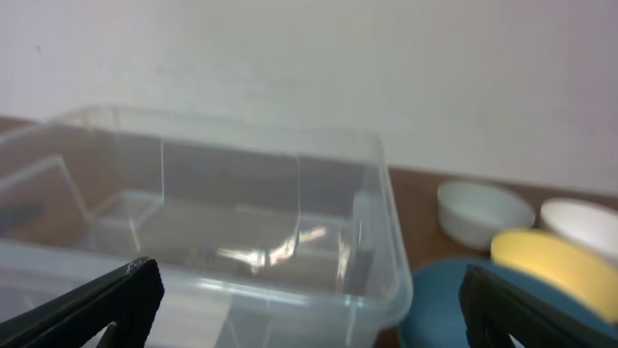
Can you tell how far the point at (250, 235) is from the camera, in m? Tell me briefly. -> Approximately 0.414 m.
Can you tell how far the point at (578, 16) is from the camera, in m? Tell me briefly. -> Somewhere near 0.473 m.
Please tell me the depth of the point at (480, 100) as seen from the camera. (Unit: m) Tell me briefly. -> Around 0.545 m.
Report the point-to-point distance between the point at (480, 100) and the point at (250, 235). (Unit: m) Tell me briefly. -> 0.452 m or so.
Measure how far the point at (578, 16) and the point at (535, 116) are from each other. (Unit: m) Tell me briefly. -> approx 0.155 m
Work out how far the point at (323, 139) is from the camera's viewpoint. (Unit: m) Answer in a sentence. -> I'd say 0.397 m.
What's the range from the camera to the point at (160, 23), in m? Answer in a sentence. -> The point at (160, 23) sits about 0.581 m away.
